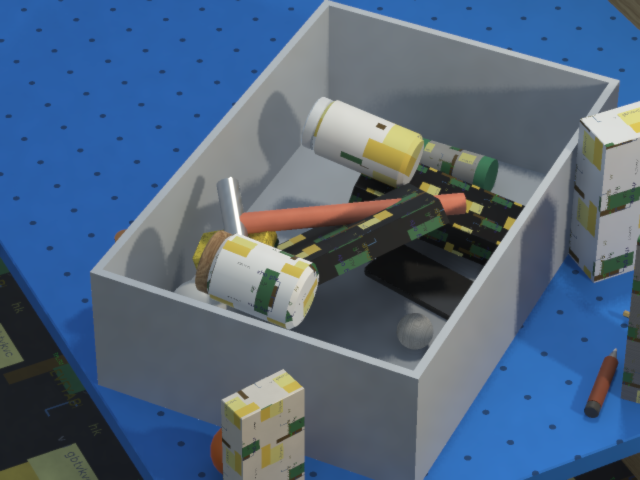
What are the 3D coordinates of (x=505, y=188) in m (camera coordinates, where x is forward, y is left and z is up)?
(3.206, -0.234, 0.065)

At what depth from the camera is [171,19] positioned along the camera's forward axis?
11.482 ft

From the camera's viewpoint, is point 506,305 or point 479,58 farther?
point 479,58

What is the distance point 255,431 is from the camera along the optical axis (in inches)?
104.45

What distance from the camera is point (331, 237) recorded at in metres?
2.947

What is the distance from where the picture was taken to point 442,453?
9.320 ft

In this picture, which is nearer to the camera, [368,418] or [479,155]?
[368,418]

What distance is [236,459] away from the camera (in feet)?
8.785

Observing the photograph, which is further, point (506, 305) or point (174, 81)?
point (174, 81)

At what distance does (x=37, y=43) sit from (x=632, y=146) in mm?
914

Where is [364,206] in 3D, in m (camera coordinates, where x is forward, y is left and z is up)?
(2.969, -0.052, 0.039)

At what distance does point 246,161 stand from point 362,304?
0.789 feet

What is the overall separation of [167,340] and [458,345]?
0.325 meters

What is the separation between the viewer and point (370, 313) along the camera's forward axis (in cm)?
302.0

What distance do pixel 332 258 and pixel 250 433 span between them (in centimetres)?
30.9

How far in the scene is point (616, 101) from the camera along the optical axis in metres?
3.116

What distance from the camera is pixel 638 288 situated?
280.1 cm
